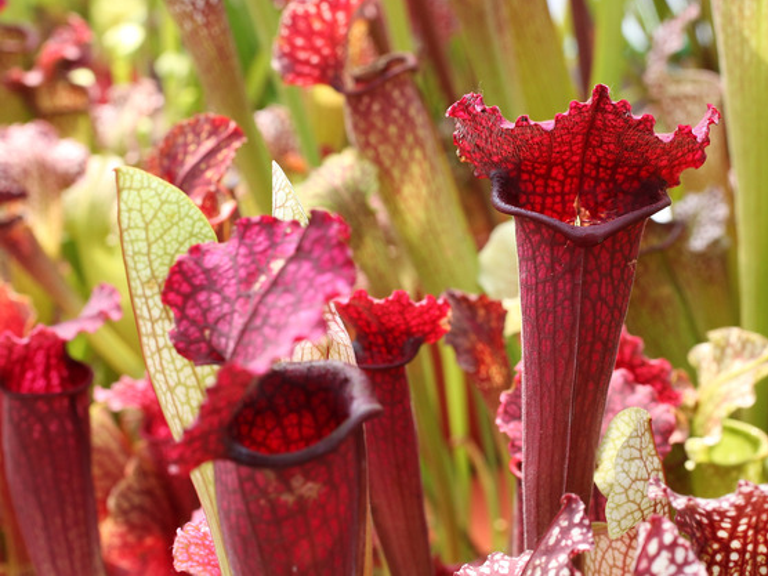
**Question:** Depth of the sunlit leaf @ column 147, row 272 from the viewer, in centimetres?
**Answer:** 41.1 centimetres or so.

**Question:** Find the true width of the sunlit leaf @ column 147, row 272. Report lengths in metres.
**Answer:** 0.030 metres, roughly.

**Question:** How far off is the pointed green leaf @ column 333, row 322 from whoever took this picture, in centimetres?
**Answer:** The depth is 42.8 centimetres.

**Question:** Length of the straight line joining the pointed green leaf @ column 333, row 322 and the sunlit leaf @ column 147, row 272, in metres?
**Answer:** Best guess: 0.056 metres.

